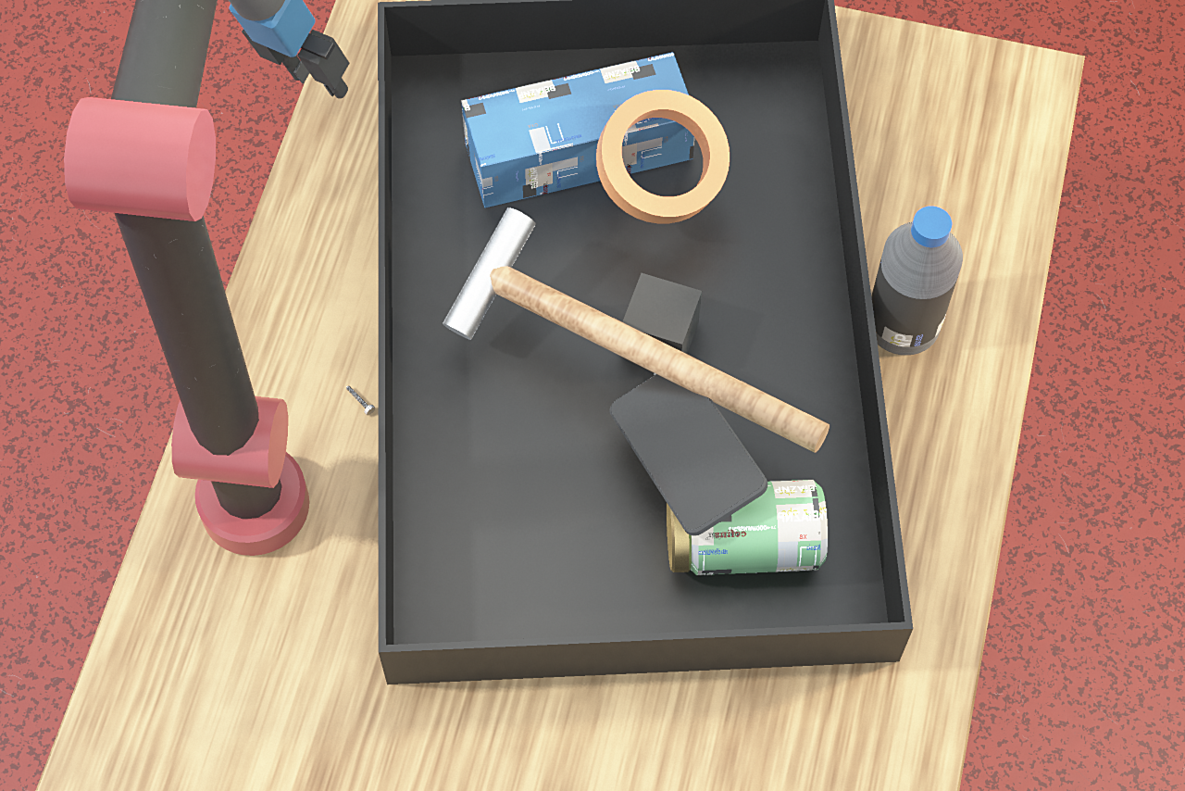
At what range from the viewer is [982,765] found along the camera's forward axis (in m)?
2.436

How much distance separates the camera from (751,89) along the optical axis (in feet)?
5.983

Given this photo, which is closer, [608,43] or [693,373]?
[693,373]

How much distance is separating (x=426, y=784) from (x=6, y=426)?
4.232 feet

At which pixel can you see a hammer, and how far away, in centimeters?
[615,335], 162.1 centimeters

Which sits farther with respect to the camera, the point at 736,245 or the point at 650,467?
the point at 736,245

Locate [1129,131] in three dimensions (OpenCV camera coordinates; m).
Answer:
(0.755, -0.370, 2.846)

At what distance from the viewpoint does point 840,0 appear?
2.946 m

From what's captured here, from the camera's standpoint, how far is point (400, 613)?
159.8 centimetres

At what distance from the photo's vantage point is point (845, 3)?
2944mm

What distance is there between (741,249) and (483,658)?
44.4 centimetres

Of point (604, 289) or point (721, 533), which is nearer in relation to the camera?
point (721, 533)

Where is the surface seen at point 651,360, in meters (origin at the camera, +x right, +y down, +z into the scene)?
(0.047, -0.028, 1.612)

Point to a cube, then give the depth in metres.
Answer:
(665, 311), 1.660 metres

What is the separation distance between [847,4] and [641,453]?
1.518 m

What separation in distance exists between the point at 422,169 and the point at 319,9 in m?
1.230

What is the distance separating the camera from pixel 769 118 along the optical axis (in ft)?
5.938

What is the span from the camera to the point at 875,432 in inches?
63.78

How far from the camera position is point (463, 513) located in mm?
1636
